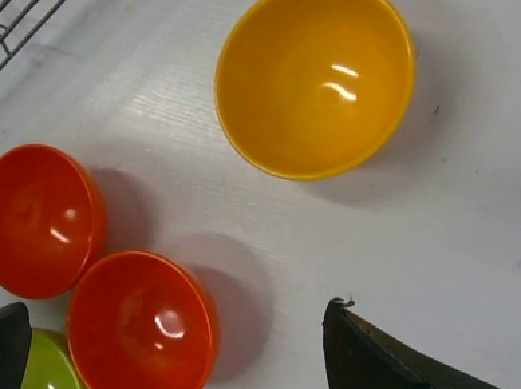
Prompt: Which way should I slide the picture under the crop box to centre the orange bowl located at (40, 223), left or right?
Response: Right.

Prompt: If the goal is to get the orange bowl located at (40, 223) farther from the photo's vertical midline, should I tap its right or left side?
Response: Right.

